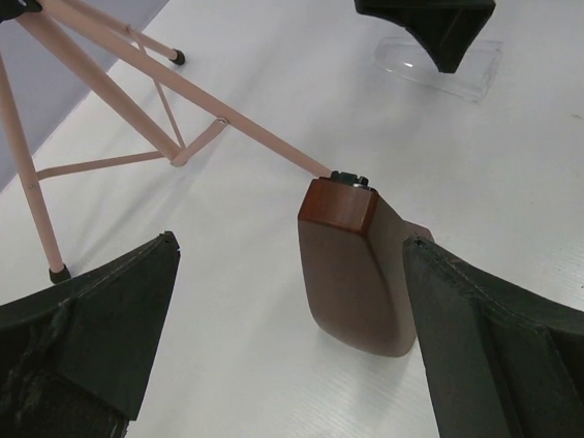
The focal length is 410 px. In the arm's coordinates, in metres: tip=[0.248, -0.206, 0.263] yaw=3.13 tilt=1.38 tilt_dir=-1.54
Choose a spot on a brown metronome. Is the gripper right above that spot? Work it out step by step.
Brown metronome: pixel (352, 236)
Going straight down, the gripper lands at: (362, 333)
Error right in the image ≈ 0.016 m, ignoring height (the point only appears left of the landing spot because of the viewpoint)
Error up in the image ≈ 0.024 m
Image right, in the arm's axes = (cos(yaw), sin(yaw)) = (cos(3.13), sin(3.13)) = (-1.000, 0.012)
Image up, in the arm's axes = (-sin(yaw), cos(yaw)) = (-0.012, -1.000)
Move = error right × image right + error up × image up = 0.016 × (-1.000, 0.012) + 0.024 × (-0.012, -1.000) = (-0.016, -0.024) m
New position = tip + move = (0.248, -0.206) + (-0.016, -0.024) = (0.232, -0.230) m
Distance to move = √((-0.016)² + (-0.024)²) = 0.029 m
Lined up (within 0.02 m)? 0.029 ≥ 0.02, so no
